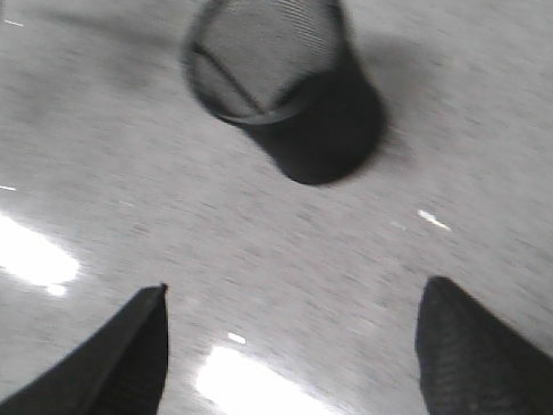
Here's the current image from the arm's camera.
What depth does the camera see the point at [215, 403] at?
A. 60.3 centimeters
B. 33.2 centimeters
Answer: B
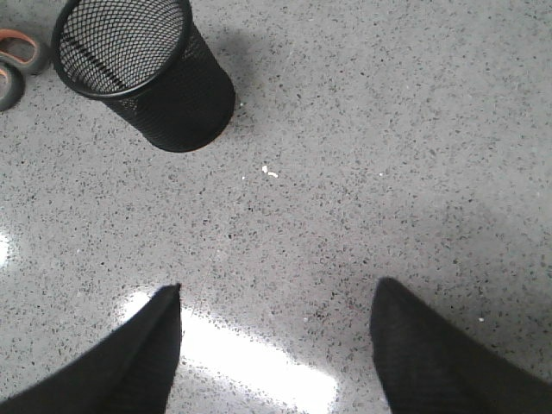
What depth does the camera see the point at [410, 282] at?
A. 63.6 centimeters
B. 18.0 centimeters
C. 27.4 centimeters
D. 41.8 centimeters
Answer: C
